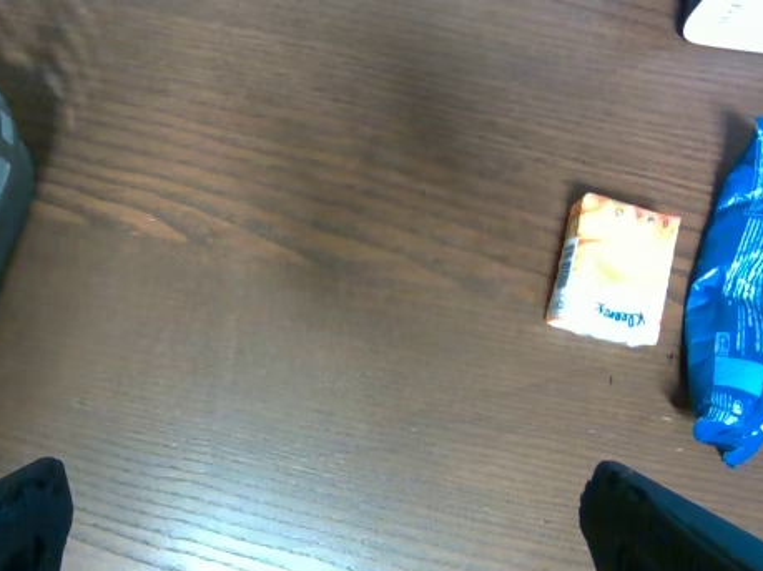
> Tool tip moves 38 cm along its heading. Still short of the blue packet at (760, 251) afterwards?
no
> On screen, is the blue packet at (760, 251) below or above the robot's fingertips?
above
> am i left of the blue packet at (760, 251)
yes
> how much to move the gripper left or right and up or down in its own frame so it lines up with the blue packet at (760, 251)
24.5 cm to the right; 3.5 cm down
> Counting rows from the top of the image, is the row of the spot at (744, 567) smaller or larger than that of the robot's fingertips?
larger
